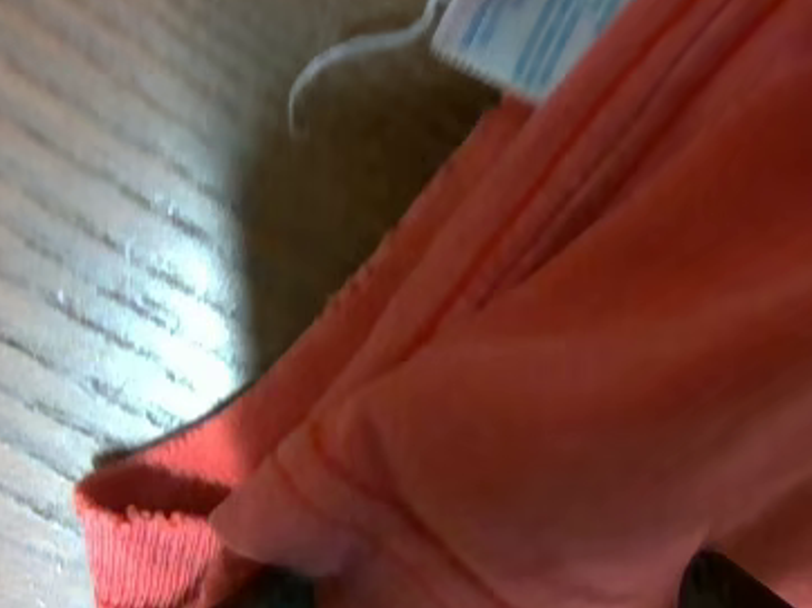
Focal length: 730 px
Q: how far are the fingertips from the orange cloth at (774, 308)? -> 5.1 cm from the fingertips.
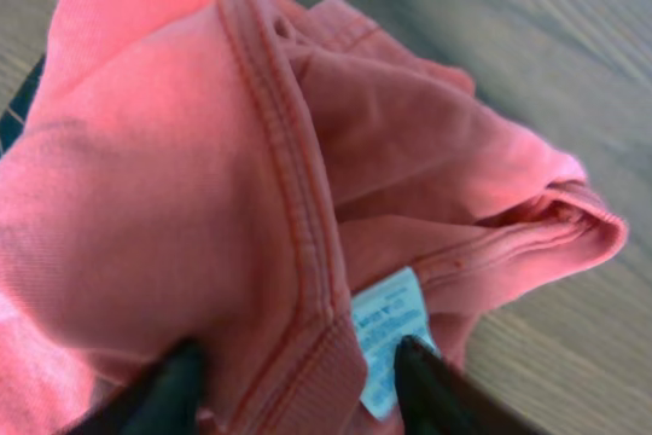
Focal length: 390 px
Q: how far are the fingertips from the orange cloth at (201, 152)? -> 5.4 cm from the fingertips.
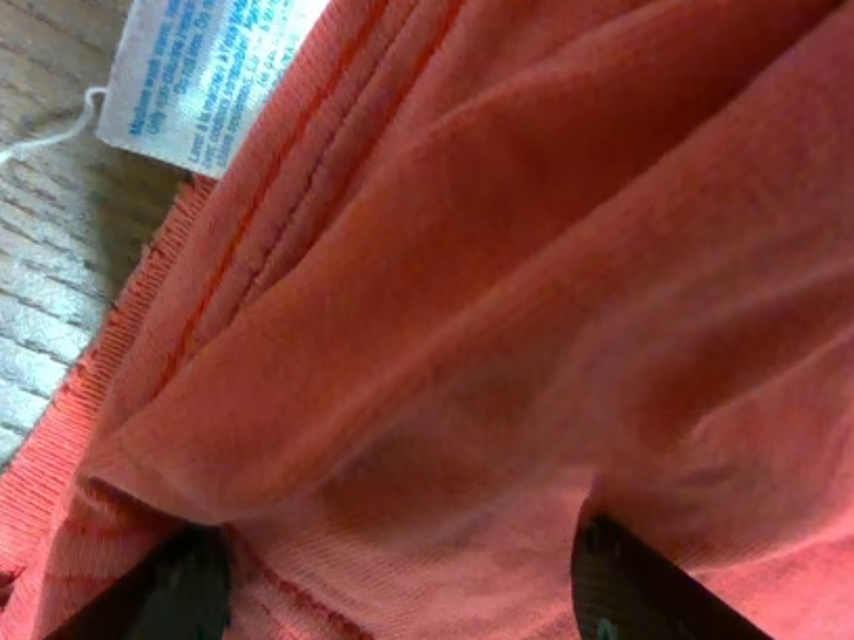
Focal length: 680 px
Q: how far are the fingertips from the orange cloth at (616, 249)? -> 5.2 cm from the fingertips.
